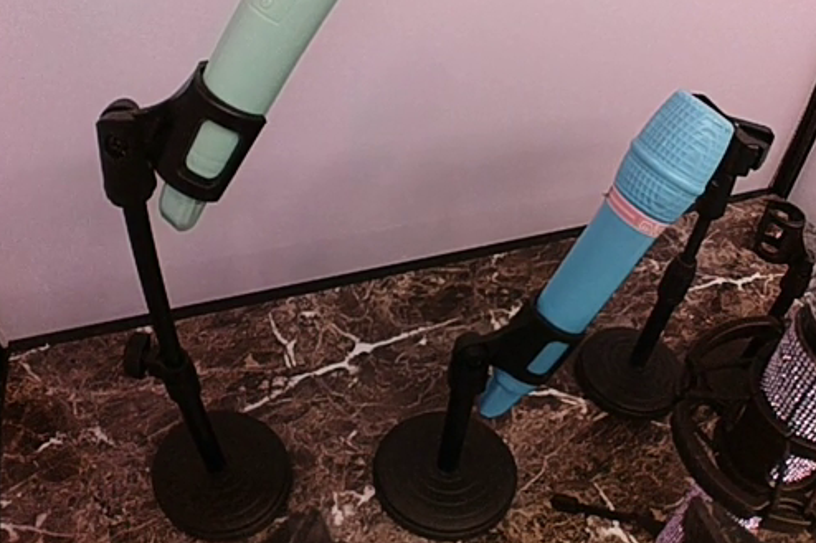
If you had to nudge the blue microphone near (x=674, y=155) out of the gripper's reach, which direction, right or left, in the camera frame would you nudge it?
Right
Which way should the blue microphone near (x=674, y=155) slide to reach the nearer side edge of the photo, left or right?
Right
